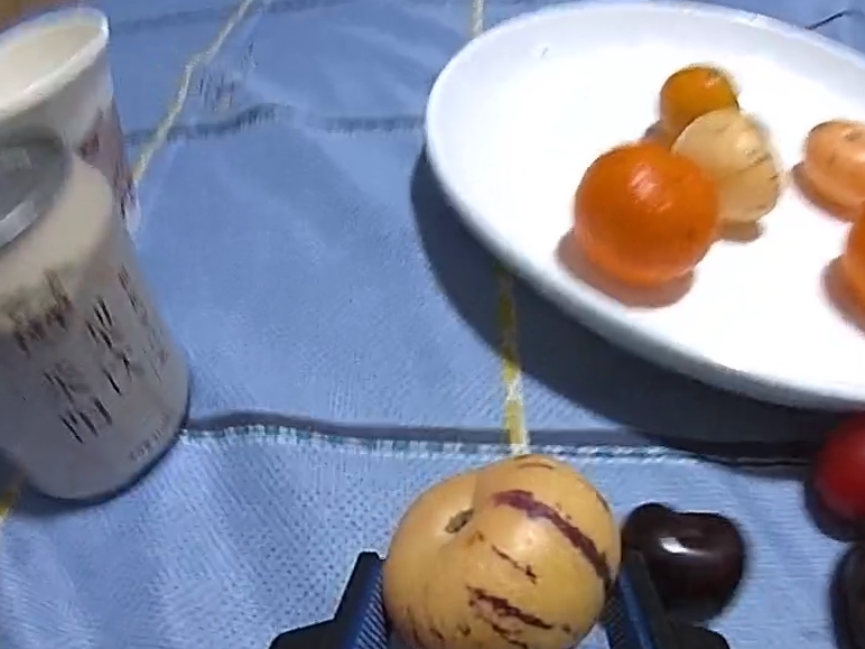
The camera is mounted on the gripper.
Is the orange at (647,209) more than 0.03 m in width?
yes

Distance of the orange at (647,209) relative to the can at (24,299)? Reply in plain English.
Roughly 0.16 m.

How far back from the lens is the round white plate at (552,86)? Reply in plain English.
Roughly 0.29 m.

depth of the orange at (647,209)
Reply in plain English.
That's 0.19 m.

